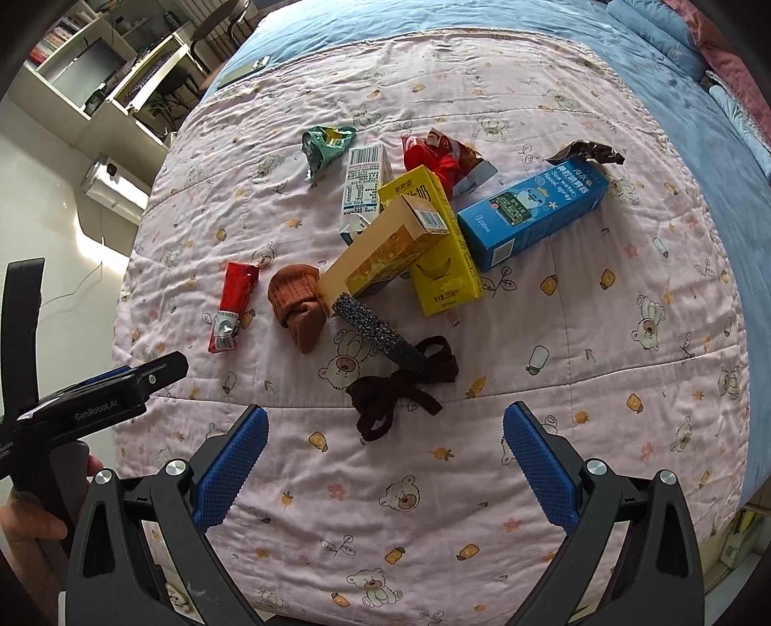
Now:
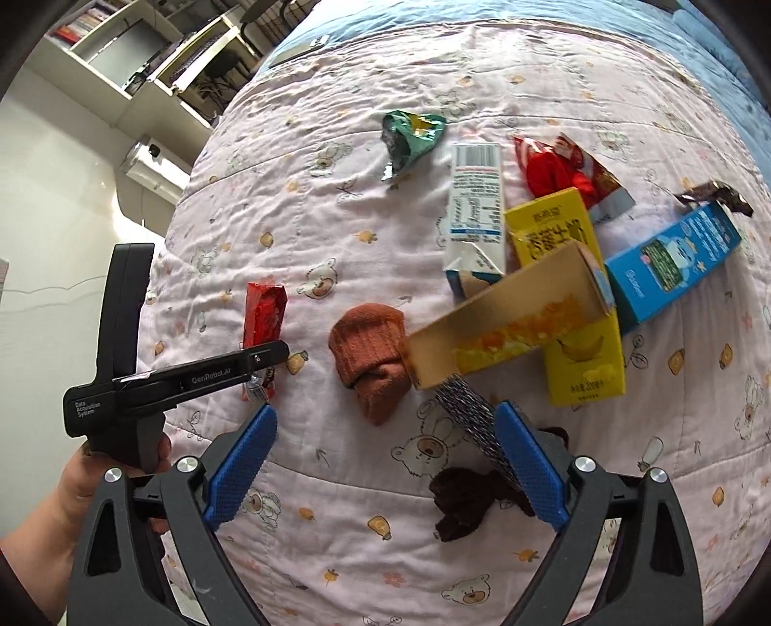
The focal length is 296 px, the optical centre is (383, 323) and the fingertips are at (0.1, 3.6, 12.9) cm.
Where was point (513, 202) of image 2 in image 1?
[386, 183]
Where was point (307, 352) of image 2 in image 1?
[254, 310]
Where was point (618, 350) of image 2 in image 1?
[466, 267]
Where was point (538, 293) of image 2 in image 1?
[385, 230]
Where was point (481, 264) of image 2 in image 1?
[363, 226]
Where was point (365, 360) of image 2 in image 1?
[292, 299]
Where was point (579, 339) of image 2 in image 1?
[432, 262]
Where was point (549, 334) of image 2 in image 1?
[394, 253]
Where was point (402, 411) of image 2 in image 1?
[323, 340]
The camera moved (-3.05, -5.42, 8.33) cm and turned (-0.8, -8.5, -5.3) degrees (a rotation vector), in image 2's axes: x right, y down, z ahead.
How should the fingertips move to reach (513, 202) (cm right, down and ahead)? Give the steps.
Match in image 1: (386, 183)
Lens distortion: too large to triangulate
Depth ~ 21.9 cm
Right of the camera ~ 11.0 cm
Down from the camera ~ -10.3 cm
From the fingertips = (right, down, depth) - fingertips = (11.0, -10.3, 21.9) - (0.1, 3.6, 12.9) = (10.9, -13.9, 9.0) cm
Is that point where the fingertips would close? no
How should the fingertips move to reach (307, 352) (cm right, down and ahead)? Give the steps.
Match in image 1: (254, 310)
Lens distortion: small
Without the rotation = (254, 310) rotated by (0.8, 8.5, 5.3) degrees = (305, 297)
Disparity in y = 297 - 352 = -55 px
Pixels from centre = 297 - 323 = -26 px
Depth = (focal length * move down - pixels from centre * move ahead) / disparity = (296 * (-5.42) - (-26) * 8.33) / (-55) = (-1604.32 - (-216.58)) / (-55) = -1387.74 / (-55) = 25.2 cm
Right of the camera ~ -6.6 cm
Down from the camera ~ 2.5 cm
From the fingertips = (right, down, depth) - fingertips = (-6.6, 2.5, 25.2) - (0.1, 3.6, 12.9) = (-6.7, -1.1, 12.3) cm
Is that point where the fingertips would close? no
